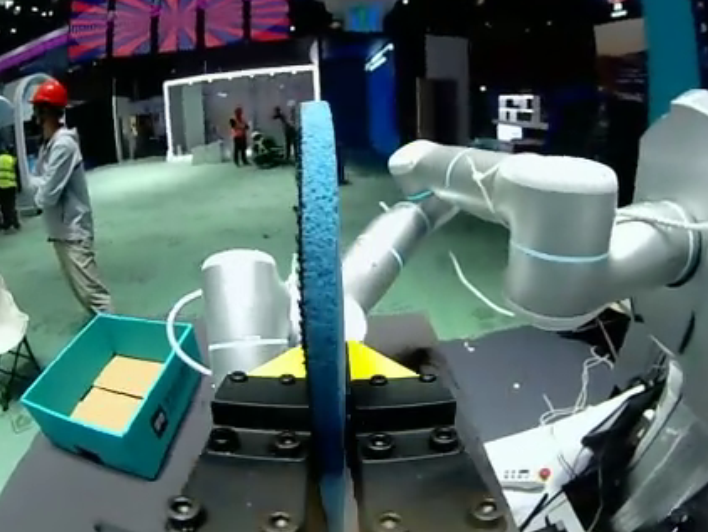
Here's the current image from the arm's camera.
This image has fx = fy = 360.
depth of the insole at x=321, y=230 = 7.1 cm
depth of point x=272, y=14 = 543.3 cm
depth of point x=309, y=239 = 7.1 cm
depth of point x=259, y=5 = 531.5 cm
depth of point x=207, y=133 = 660.7 cm
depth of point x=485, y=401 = 158.6 cm
